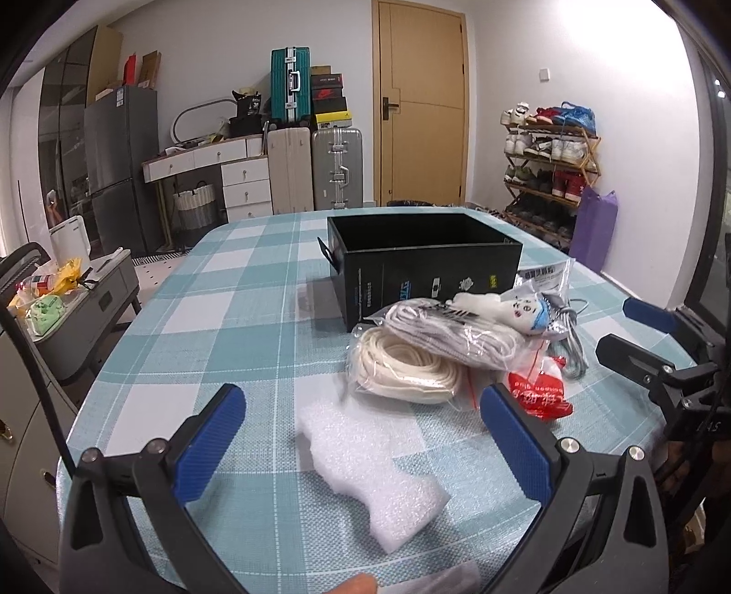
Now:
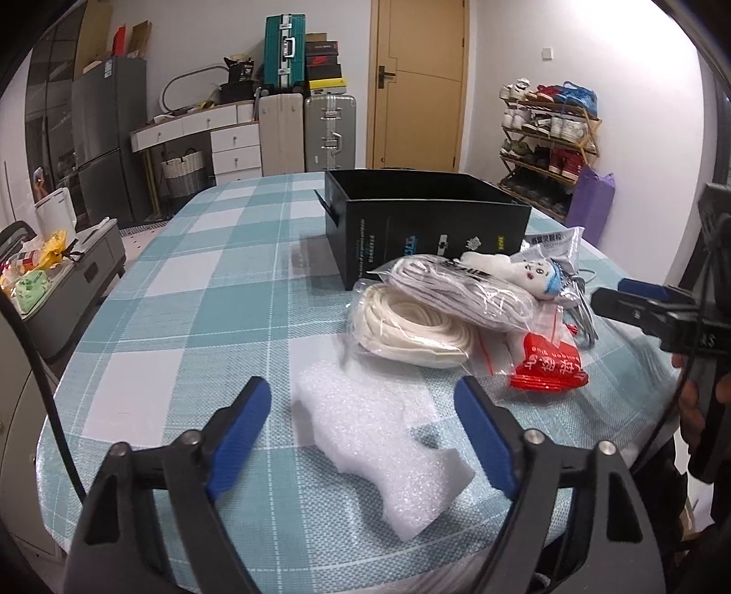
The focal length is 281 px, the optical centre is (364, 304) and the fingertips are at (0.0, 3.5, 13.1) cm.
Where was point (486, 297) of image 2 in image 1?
[470, 339]
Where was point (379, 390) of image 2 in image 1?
[370, 424]
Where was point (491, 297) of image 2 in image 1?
[474, 339]
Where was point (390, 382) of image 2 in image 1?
[382, 416]
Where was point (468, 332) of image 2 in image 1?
[456, 370]
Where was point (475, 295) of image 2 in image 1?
[460, 337]
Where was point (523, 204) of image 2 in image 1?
[515, 242]
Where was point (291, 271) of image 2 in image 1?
[298, 314]
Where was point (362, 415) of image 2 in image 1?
[354, 445]
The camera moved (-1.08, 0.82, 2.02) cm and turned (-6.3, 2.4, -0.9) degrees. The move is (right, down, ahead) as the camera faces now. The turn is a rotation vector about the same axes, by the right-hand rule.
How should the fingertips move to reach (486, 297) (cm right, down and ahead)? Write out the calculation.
Same point in image 1: (470, 339)
Lens distortion: too large to triangulate
Estimated depth: about 14.8 cm
Right of the camera: about 6.9 cm
Down from the camera: about -0.4 cm
Offset = (right, down, depth) - fingertips = (6.9, -0.4, 14.8) - (0.0, 3.5, 13.1) = (6.9, -3.9, 1.7) cm
Would the fingertips close on that exact spot? no
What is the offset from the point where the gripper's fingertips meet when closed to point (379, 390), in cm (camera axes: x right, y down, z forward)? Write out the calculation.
Same point in image 1: (370, 424)
Lens distortion: small
With the camera's turn undone = (370, 424) rotated by (6.3, -2.4, 0.9) degrees = (357, 389)
Parallax in x = 357 - 379 = -22 px
Pixels from centre = 357 - 364 = -7 px
Depth = (focal length * move right - pixels from centre * move ahead) / parallax = (281 * (-1.08) - (-7) * 2.02) / (-22) = (-303.48 - (-14.14)) / (-22) = -289.34 / (-22) = 13.2 cm
Right of the camera: about 0.7 cm
Down from the camera: about 4.2 cm
Offset = (right, down, depth) - fingertips = (0.7, 4.2, 13.2) - (0.0, 3.5, 13.1) = (0.7, 0.7, 0.1) cm
Would the fingertips close on that exact spot? yes
